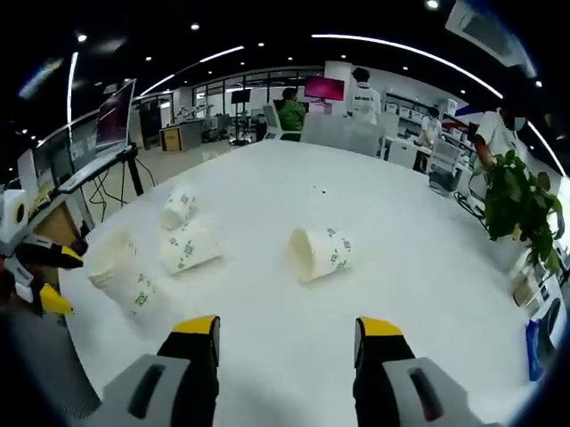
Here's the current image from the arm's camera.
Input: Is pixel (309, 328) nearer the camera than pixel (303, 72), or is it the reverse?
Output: pixel (309, 328)
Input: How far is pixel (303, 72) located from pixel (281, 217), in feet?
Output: 17.5
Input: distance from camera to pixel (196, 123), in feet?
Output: 12.3
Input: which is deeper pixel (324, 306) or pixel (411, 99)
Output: pixel (411, 99)
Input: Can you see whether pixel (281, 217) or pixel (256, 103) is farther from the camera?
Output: pixel (256, 103)
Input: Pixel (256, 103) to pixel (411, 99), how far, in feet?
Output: 13.5
